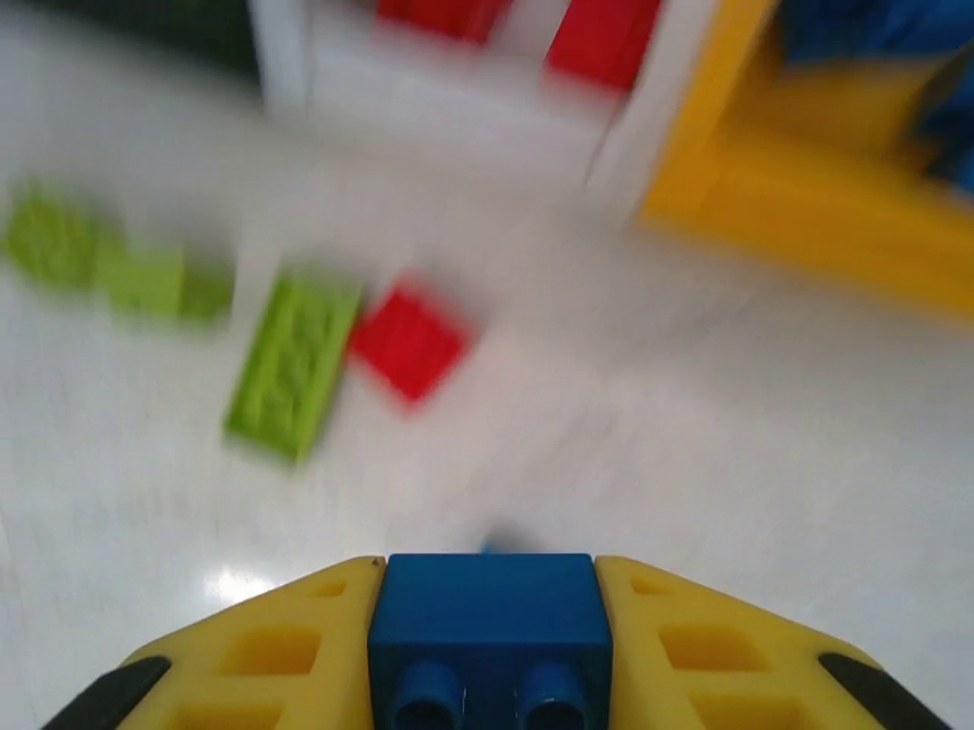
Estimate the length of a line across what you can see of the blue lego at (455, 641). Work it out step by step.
True span ~ 2.7 cm
Opposite edges: (369, 641), (611, 641)
Span in pixels = 611 - 369 = 242 px
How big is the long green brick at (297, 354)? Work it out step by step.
True span ~ 6.3 cm
Opposite edges: (264, 446), (326, 277)
Span in pixels = sqrt((326 - 264)**2 + (446 - 277)**2) = 180 px
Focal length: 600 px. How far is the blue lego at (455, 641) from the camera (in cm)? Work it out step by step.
Distance = focal length * true span / span in pixels = 600 * 2.7 / 242 = 6.7 cm
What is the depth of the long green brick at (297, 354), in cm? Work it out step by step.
Distance = focal length * true span / span in pixels = 600 * 6.3 / 180 = 21.0 cm
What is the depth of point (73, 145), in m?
0.233
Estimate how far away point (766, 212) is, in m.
0.159
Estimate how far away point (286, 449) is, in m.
0.206
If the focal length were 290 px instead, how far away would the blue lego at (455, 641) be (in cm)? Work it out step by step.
Distance = focal length * true span / span in pixels = 290 * 2.7 / 242 = 3.2 cm
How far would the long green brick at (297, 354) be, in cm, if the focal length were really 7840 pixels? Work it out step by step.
Distance = focal length * true span / span in pixels = 7840 * 6.3 / 180 = 274.4 cm
